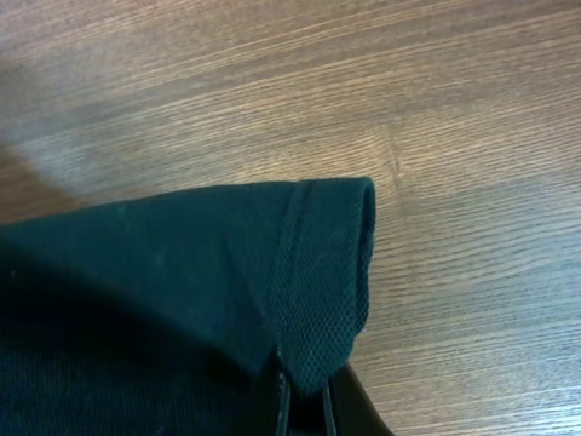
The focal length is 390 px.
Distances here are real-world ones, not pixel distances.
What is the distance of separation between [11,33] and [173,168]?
151 millimetres

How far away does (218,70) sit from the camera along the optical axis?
0.810 ft

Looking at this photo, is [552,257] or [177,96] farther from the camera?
[177,96]

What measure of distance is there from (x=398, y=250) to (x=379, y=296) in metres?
0.028

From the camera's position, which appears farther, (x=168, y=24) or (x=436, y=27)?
(x=168, y=24)

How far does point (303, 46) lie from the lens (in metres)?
0.239

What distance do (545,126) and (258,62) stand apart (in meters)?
0.173

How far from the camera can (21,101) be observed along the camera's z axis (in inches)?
10.52

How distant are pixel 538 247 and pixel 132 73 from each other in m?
0.266

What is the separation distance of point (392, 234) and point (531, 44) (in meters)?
0.137

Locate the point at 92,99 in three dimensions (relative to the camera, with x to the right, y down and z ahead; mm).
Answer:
(-127, -76, 259)

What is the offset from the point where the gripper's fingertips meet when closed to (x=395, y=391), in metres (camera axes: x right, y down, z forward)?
(0.054, 0.063, 0.122)

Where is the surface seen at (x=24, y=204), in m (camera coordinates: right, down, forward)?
(-0.171, -0.009, 0.261)

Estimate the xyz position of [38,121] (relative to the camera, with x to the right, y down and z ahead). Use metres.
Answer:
(-0.164, -0.063, 0.264)

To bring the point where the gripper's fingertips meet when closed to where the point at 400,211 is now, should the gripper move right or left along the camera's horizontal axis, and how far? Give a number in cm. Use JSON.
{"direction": "right", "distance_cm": 5.8}

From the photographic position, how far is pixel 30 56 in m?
0.269

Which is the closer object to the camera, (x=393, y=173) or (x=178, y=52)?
(x=393, y=173)

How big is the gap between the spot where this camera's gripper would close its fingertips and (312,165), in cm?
15.3

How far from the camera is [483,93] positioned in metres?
0.220

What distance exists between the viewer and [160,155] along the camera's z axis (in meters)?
0.249

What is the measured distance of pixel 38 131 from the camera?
0.264 meters

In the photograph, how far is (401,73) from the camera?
0.751 ft

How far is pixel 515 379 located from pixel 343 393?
191mm

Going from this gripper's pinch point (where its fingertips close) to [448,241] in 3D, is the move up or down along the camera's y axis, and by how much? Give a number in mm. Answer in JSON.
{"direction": "up", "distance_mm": 21}

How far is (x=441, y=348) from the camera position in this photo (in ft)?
0.704
